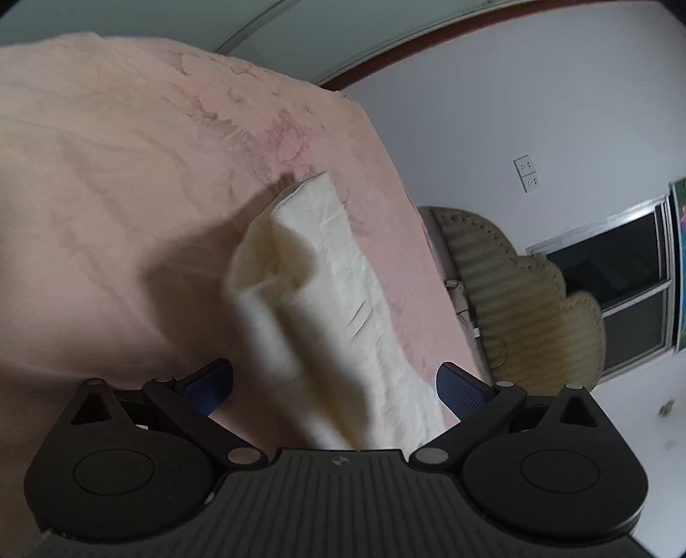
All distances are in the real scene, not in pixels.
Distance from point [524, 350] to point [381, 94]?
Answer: about 161.1 cm
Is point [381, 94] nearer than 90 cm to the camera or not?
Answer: no
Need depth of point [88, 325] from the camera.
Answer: about 9.5 cm
